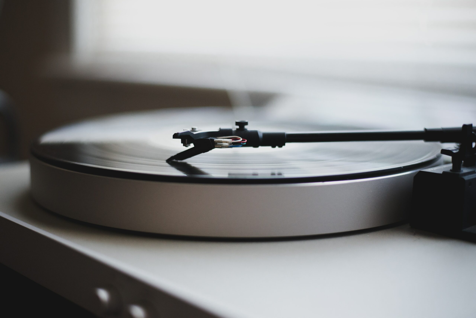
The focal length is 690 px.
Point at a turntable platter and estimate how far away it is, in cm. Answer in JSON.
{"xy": [222, 179], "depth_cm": 47.3}
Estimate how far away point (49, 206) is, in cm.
53.4
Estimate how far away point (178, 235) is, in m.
0.487
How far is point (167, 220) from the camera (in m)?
0.483
